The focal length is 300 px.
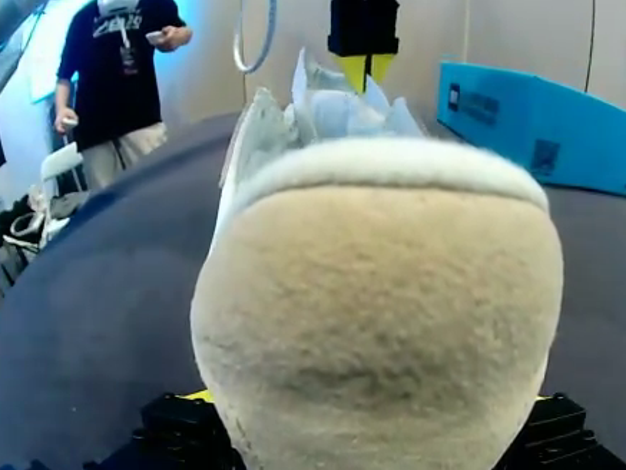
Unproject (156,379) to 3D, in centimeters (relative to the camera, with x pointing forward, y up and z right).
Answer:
(13.7, -7.5, -9.0)

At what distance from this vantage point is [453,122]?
511 mm

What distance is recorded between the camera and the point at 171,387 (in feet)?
0.44

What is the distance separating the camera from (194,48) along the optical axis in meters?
1.65

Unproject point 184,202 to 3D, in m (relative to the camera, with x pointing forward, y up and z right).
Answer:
(0.322, 0.039, -0.148)

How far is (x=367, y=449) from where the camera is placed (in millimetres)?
46

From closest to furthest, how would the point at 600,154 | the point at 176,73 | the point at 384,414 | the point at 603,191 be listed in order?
the point at 384,414
the point at 600,154
the point at 603,191
the point at 176,73

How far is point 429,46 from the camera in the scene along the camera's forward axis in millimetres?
1355

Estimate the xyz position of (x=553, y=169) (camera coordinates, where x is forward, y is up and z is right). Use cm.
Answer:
(29.6, 9.8, 30.7)

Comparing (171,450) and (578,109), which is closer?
(171,450)

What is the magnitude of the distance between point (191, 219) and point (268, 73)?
5.574 feet

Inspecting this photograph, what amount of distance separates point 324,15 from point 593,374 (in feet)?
5.82

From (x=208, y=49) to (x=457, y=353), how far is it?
2187 millimetres

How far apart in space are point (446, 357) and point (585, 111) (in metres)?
0.42

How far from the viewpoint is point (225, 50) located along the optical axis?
166.4cm

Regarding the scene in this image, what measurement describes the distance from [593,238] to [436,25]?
164.4cm

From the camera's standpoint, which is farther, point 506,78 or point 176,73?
point 176,73

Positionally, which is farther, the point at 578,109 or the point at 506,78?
the point at 506,78

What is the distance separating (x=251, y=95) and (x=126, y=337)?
1.91 metres

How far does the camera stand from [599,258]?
0.583 ft

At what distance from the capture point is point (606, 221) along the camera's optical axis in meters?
0.23

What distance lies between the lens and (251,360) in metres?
0.05

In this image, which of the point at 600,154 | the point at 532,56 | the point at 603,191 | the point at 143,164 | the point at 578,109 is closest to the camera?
the point at 578,109
